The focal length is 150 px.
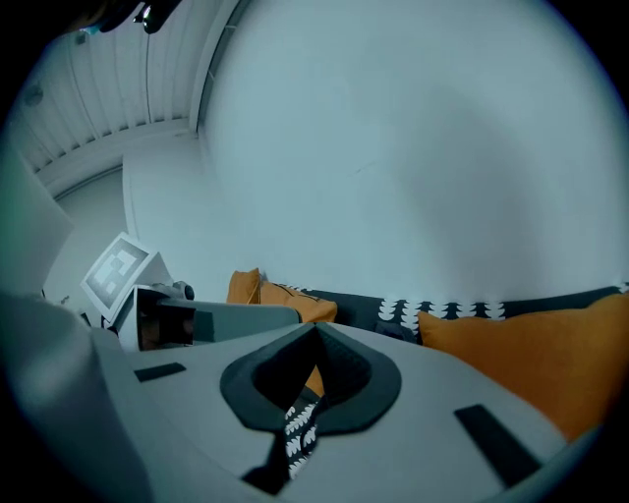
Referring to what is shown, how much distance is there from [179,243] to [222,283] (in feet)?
2.048

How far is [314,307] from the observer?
40.9 centimetres

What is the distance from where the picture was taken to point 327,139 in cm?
37.2

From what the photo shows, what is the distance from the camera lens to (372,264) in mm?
411

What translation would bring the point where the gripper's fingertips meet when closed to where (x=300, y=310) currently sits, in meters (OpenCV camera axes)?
(-0.042, 0.135, 0.325)

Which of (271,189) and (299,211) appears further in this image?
(271,189)

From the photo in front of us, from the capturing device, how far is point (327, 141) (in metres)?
0.375

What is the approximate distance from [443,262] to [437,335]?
162mm

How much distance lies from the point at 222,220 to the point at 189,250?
0.479 metres

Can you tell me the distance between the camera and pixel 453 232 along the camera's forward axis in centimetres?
24.2

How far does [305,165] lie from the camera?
466 mm

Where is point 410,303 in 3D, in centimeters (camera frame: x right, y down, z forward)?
(25.0, 14.3, 34.5)

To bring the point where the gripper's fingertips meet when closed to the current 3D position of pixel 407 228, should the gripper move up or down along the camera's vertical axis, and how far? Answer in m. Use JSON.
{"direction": "up", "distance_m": 0.102}

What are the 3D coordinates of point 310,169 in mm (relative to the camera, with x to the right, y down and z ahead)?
(-21, -265, 456)

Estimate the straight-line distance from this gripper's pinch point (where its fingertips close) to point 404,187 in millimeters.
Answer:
331

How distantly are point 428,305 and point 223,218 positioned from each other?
1.820 meters

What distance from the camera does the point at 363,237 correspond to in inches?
15.99

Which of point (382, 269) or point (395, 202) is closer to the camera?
point (395, 202)

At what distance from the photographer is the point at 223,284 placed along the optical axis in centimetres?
141.6

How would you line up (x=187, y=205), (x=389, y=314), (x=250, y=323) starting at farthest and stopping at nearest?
(x=187, y=205)
(x=389, y=314)
(x=250, y=323)

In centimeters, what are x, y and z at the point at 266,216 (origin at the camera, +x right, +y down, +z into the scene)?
(-26.4, -17.4, 75.7)

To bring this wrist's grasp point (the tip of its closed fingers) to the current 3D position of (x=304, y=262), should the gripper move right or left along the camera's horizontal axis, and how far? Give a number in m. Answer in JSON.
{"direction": "left", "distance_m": 0.047}

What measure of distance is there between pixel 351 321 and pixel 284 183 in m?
0.574

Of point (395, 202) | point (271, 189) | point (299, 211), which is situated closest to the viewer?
point (395, 202)

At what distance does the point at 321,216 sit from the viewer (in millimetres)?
492

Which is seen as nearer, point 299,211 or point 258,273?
point 299,211

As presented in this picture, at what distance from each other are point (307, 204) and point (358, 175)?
8.76 inches
